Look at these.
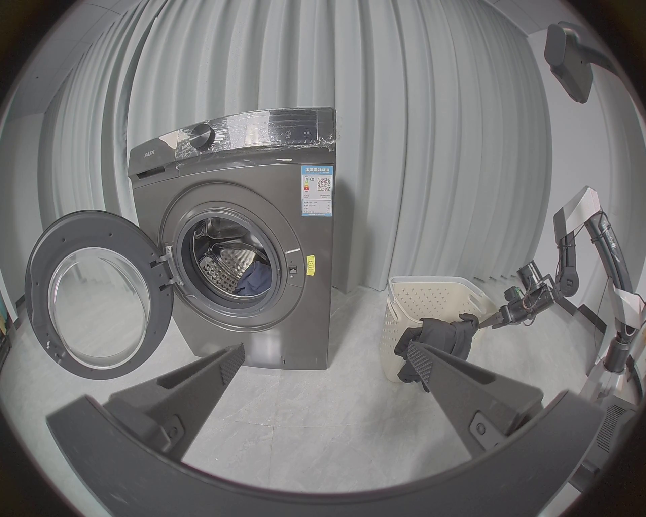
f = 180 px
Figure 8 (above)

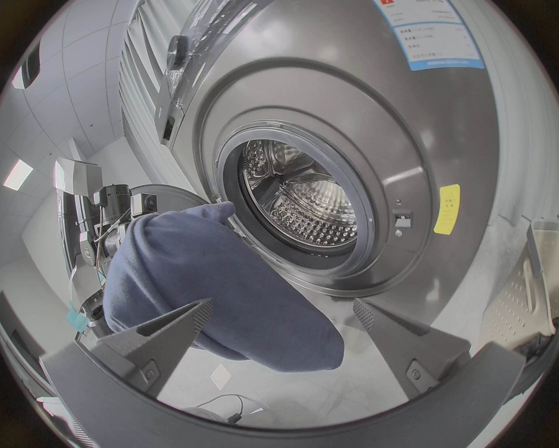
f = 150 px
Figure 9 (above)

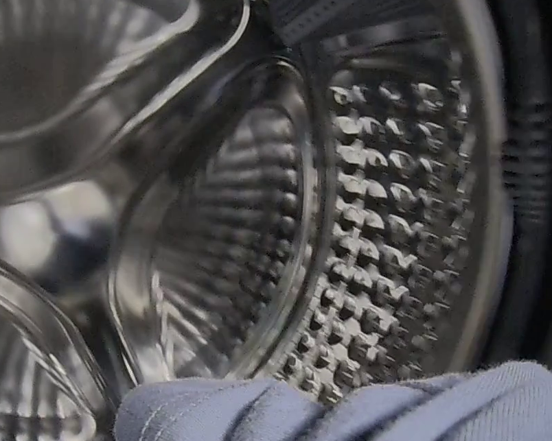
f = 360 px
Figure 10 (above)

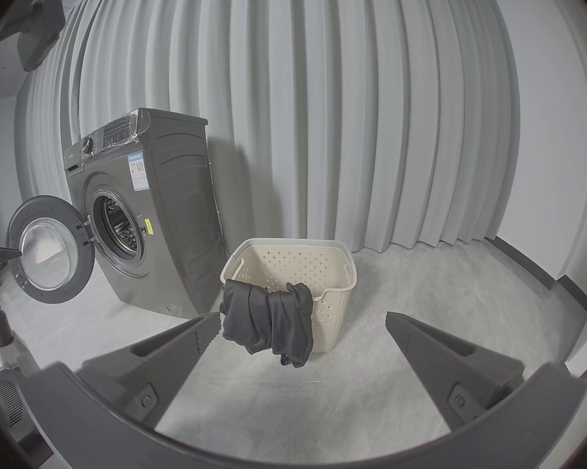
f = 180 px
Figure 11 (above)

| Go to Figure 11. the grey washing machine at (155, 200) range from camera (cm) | 45 |
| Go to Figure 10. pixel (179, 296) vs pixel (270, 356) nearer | pixel (179, 296) |
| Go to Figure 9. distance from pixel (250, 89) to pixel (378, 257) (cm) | 28 |
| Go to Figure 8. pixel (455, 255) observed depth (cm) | 108 |
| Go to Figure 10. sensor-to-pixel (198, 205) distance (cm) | 30 |
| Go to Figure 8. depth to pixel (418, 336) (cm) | 42 |
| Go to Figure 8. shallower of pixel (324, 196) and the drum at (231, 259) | pixel (324, 196) |
